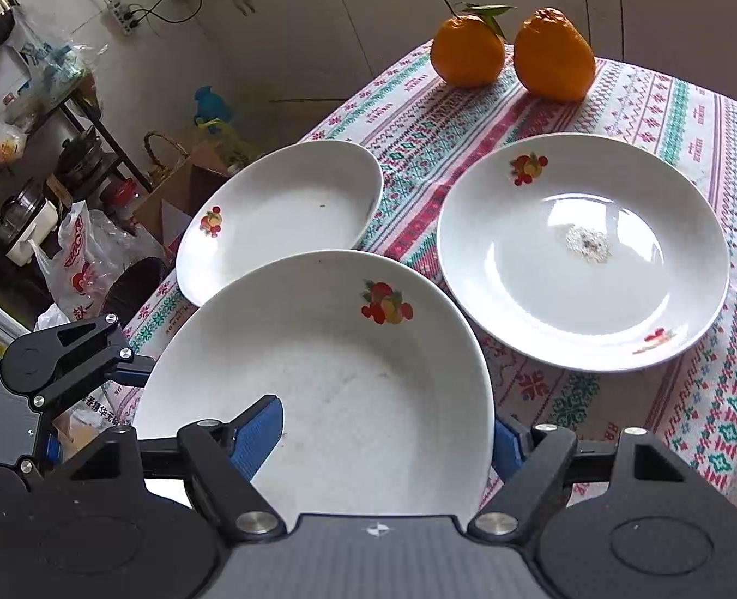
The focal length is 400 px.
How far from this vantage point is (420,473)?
0.134 metres

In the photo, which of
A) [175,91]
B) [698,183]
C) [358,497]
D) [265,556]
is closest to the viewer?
[265,556]

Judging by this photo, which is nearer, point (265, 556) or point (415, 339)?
point (265, 556)

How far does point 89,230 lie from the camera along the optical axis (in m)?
0.961

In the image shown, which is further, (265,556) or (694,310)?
(694,310)

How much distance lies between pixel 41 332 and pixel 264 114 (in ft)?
5.751

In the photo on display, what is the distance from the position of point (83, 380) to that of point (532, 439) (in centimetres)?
22.2

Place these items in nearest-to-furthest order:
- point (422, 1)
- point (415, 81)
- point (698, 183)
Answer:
1. point (698, 183)
2. point (415, 81)
3. point (422, 1)

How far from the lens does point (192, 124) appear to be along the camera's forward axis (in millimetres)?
1617

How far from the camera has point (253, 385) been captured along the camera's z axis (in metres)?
0.182

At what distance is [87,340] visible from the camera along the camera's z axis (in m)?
0.199

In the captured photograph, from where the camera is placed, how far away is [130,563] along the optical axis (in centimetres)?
4.1

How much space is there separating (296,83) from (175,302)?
1479 mm

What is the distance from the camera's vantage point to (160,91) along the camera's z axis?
4.739 feet

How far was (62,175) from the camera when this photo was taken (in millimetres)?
1141

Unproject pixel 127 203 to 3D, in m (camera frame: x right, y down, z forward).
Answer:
(-0.895, -0.364, 1.292)

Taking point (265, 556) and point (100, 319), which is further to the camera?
point (100, 319)

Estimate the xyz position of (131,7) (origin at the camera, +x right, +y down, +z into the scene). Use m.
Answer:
(-0.985, -1.216, 1.134)

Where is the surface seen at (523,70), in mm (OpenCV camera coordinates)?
(143, -215, 316)

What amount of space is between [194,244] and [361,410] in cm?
24.3

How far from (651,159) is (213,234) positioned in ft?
1.168

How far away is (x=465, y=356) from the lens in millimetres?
134

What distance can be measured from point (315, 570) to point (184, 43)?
1992mm
